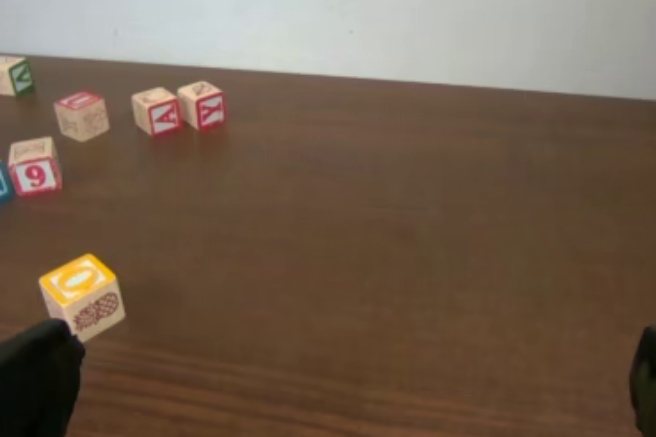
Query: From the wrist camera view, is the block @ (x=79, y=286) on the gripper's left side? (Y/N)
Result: Y
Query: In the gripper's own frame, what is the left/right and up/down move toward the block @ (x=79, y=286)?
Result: 5.7 inches to the left, then 4.9 inches down
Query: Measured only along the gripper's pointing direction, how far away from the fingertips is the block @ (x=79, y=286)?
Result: 6.7 inches
